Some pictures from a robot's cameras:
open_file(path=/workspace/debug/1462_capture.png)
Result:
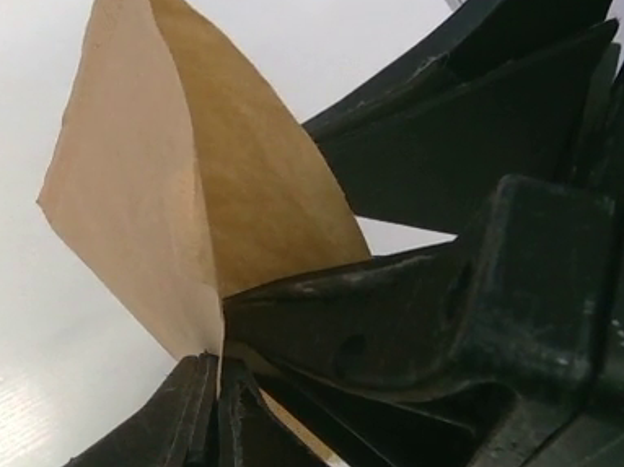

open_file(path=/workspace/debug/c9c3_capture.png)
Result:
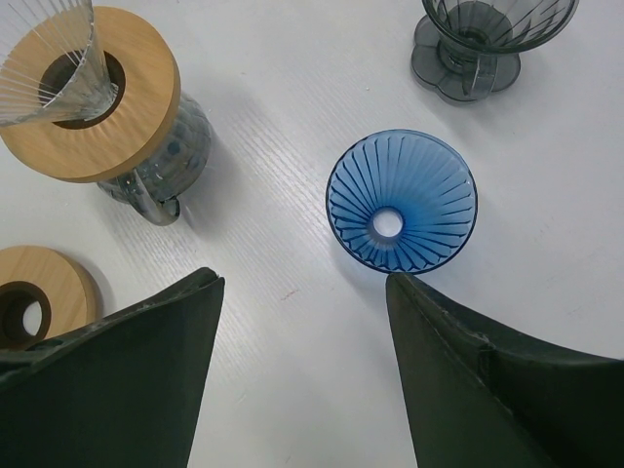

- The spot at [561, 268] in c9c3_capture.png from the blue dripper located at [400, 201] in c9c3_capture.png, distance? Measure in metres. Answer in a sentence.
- The estimated distance from the blue dripper located at [400, 201] in c9c3_capture.png to the spot at [561, 268] in c9c3_capture.png is 0.138 m.
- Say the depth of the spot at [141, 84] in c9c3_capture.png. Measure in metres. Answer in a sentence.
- The distance from the camera to the spot at [141, 84] in c9c3_capture.png is 0.238 m.
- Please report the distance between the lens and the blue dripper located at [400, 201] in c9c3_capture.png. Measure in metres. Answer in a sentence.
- The distance from the camera to the blue dripper located at [400, 201] in c9c3_capture.png is 0.302 m.
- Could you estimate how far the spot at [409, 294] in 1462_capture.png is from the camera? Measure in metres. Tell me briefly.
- The spot at [409, 294] in 1462_capture.png sits 0.095 m from the camera.
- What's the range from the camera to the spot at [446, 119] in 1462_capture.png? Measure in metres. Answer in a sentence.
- The scene depth at the spot at [446, 119] in 1462_capture.png is 0.144 m.
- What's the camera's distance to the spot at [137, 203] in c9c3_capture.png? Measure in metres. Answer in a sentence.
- The camera sees the spot at [137, 203] in c9c3_capture.png at a depth of 0.258 m.
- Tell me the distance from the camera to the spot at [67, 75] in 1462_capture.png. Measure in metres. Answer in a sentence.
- The scene depth at the spot at [67, 75] in 1462_capture.png is 0.451 m.
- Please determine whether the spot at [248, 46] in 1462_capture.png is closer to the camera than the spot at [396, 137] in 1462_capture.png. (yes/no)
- No
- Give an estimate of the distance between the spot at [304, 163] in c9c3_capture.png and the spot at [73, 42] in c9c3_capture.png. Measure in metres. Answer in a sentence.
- The segment joining the spot at [304, 163] in c9c3_capture.png and the spot at [73, 42] in c9c3_capture.png has a length of 0.183 m.
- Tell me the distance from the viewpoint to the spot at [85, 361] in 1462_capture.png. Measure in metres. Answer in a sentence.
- From where the picture was taken, the spot at [85, 361] in 1462_capture.png is about 0.390 m away.
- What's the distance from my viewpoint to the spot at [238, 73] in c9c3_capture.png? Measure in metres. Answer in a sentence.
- The spot at [238, 73] in c9c3_capture.png appears at a camera distance of 0.353 m.
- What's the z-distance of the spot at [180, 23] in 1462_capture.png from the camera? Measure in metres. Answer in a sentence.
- Measured from the camera, the spot at [180, 23] in 1462_capture.png is 0.107 m away.
